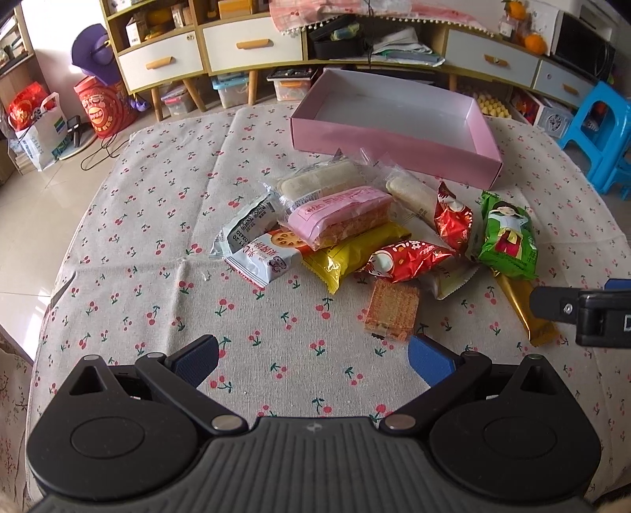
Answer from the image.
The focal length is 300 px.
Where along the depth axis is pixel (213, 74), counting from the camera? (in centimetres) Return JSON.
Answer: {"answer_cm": 92.3}
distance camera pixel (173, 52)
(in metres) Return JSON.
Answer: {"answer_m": 0.807}
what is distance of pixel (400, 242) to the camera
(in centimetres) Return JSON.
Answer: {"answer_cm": 21.4}
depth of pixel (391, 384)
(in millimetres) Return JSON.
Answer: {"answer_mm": 192}
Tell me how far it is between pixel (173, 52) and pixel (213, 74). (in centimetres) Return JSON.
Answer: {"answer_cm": 19.8}
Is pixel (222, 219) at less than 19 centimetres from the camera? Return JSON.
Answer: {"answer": false}
